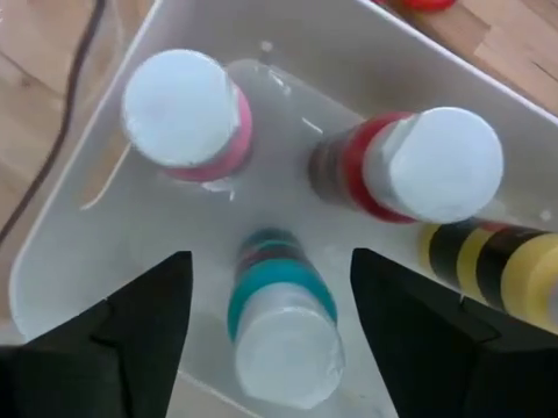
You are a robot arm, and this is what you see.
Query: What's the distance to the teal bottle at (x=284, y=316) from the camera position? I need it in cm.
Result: 9.2 cm
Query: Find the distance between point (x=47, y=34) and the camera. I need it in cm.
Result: 17.5 cm
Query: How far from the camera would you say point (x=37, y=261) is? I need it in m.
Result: 0.110 m
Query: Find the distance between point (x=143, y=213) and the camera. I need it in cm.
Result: 18.5 cm
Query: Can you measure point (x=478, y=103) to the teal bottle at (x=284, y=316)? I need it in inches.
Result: 3.5 in
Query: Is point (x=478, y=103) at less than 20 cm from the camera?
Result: yes
